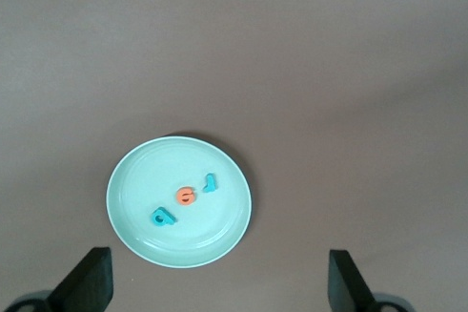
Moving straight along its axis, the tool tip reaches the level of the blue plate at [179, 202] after 13.8 in.
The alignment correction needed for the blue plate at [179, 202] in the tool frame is 3.3 in left and 3.7 in down.
